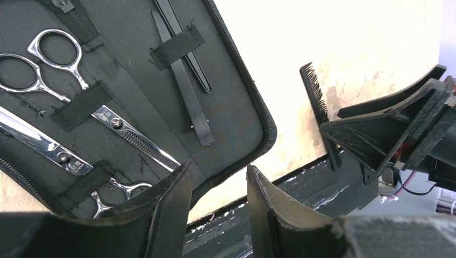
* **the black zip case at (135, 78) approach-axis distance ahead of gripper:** 79 mm.
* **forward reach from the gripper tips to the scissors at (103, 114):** 47 mm.
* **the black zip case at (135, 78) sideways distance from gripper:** Left 72 mm.
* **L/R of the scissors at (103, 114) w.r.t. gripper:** Left.
